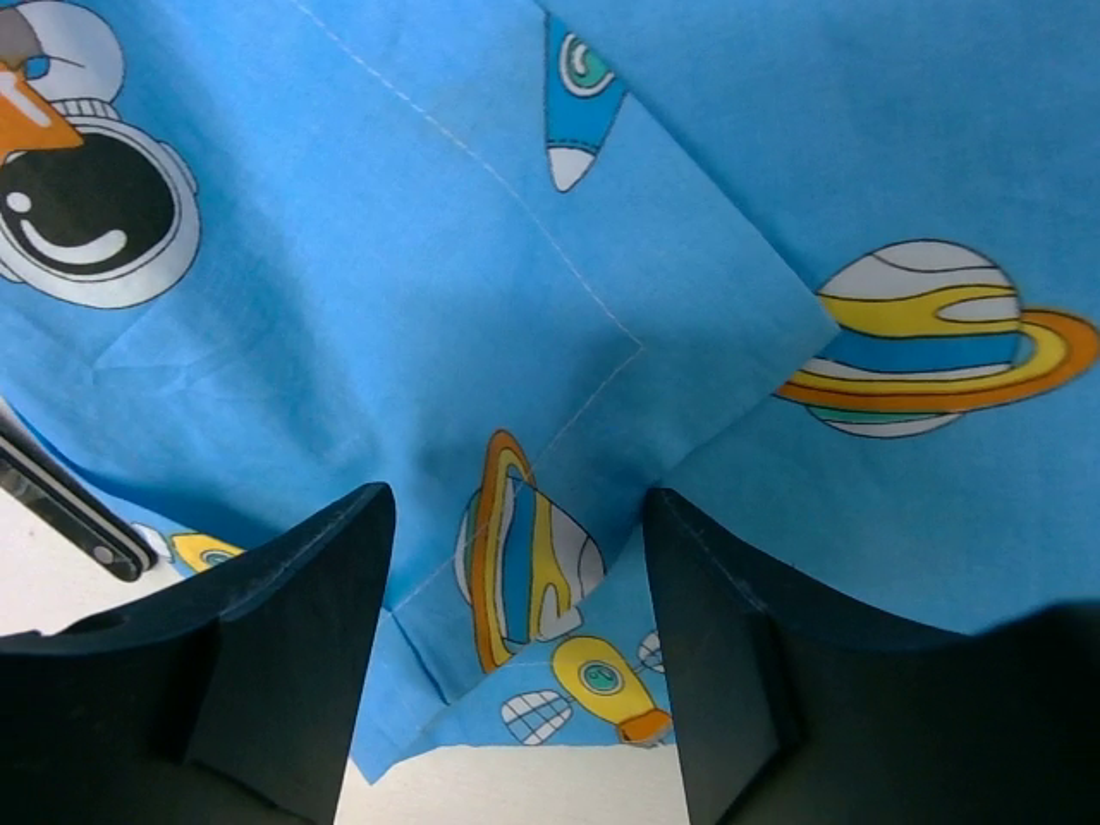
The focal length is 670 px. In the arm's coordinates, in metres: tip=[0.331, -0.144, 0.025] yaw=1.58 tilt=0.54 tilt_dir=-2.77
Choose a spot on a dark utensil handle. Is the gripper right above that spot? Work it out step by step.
Dark utensil handle: pixel (69, 507)
Going straight down, the gripper lands at: (524, 489)
Offset right in the image ≈ -0.140 m
Offset up in the image ≈ -0.026 m
Image right, in the arm's axes = (cos(yaw), sin(yaw)) = (cos(1.58), sin(1.58)) = (-0.009, 1.000)
Image up, in the arm's axes = (-sin(yaw), cos(yaw)) = (-1.000, -0.009)
Move = offset right × image right + offset up × image up = -0.140 × (-0.009, 1.000) + (-0.026) × (-1.000, -0.009) = (0.027, -0.140) m
Goal = tip + move = (0.331, -0.144) + (0.027, -0.140) = (0.358, -0.284) m
Distance to move = √(0.027² + (-0.140)²) = 0.143 m
Lined up (within 0.02 m)? 0.143 ≥ 0.02, so no
